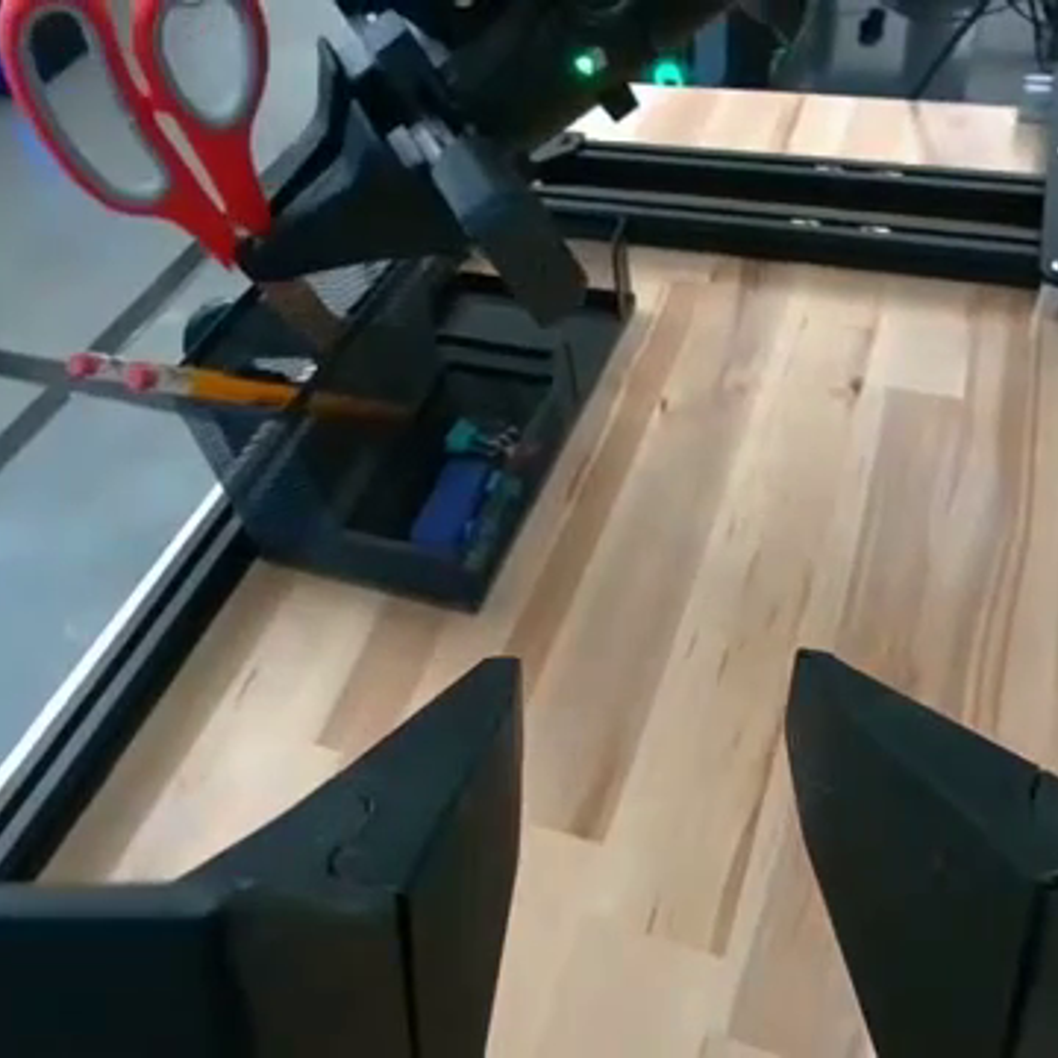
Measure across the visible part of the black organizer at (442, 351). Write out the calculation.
Actual size ≈ 15.5 cm
Opposite edges: (209, 461), (574, 421)
Size in pixels = √((574 - 209)² + (461 - 421)²) = 367 px
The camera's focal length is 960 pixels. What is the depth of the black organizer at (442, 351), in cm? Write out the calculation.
Distance = focal length · actual size / size in pixels = 960 · 15.5 / 367 = 40.5 cm
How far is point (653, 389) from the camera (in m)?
0.45
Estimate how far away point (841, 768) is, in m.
0.09
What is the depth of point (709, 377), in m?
0.46
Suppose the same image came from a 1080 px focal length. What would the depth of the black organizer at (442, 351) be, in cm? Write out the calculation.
Distance = focal length · actual size / size in pixels = 1080 · 15.5 / 367 = 45.6 cm
